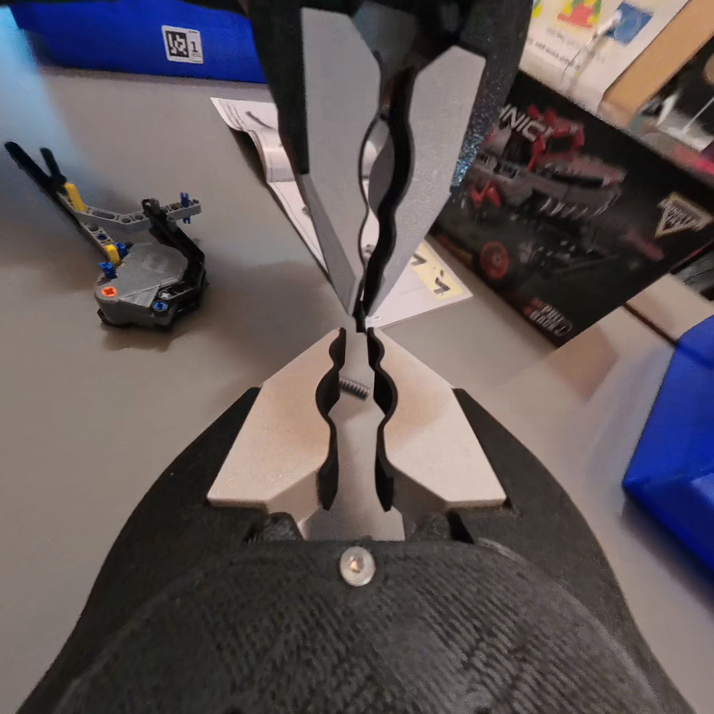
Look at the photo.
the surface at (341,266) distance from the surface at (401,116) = 0.06 m
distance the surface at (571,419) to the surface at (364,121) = 0.25 m
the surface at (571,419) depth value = 0.24 m
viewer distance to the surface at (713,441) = 0.18 m
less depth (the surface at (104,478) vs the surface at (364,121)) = the surface at (364,121)
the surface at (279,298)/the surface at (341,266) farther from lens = the surface at (279,298)
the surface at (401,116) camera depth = 0.11 m
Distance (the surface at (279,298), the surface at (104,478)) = 0.15 m
